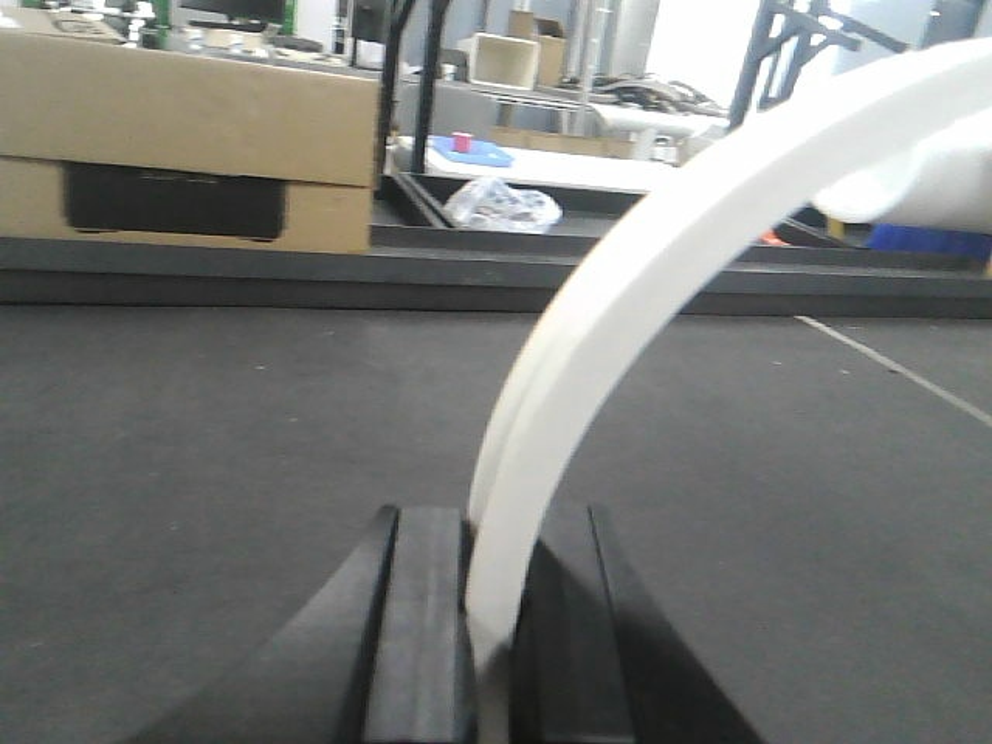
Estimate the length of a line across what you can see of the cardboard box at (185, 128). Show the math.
Physical size ~ 21.2 cm
Edges: (179, 244), (189, 55)
Size in the image = sqrt((189 - 179)**2 + (244 - 55)**2) = 189 px
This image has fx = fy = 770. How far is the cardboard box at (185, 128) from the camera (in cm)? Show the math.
Depth = focal length * physical size / size in the image = 770 * 21.2 / 189 = 86.4 cm
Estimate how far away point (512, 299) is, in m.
1.069
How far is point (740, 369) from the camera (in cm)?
101.6
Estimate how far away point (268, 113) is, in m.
0.894
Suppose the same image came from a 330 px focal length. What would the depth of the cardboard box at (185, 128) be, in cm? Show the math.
Depth = focal length * physical size / size in the image = 330 * 21.2 / 189 = 37.0 cm
